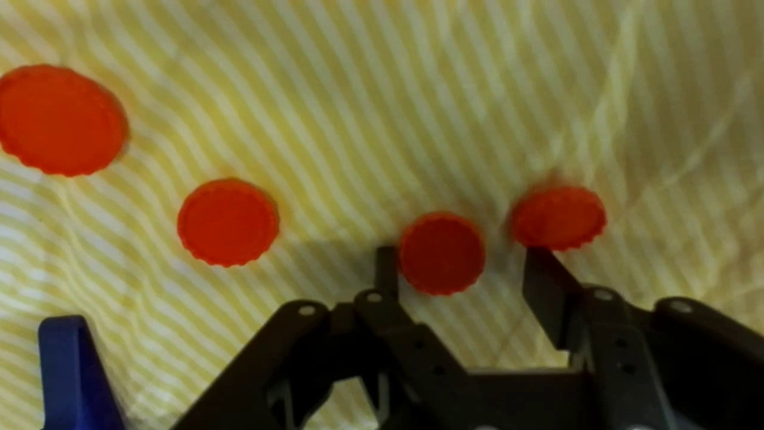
Point to an orange chip, then give the depth in meters. If something is missing from the image, reply 'none'. <441, 256>, 0.159 m
